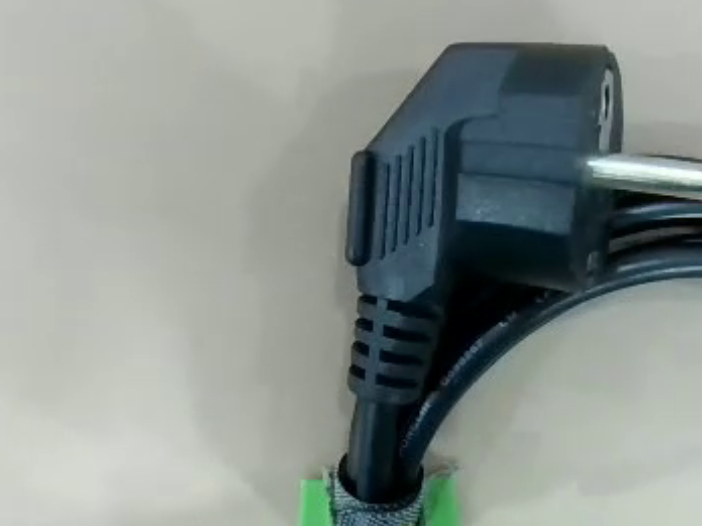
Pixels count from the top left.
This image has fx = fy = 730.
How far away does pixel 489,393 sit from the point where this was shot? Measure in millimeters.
I'd estimate 142 mm.

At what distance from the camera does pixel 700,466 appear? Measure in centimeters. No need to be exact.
That's 15 cm.

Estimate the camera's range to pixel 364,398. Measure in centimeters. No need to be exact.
Maybe 12 cm.

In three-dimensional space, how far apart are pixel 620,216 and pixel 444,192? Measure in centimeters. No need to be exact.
Somewhere around 4 cm.

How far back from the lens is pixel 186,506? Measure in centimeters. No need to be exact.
Depth: 15 cm.

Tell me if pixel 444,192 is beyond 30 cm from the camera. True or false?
False.

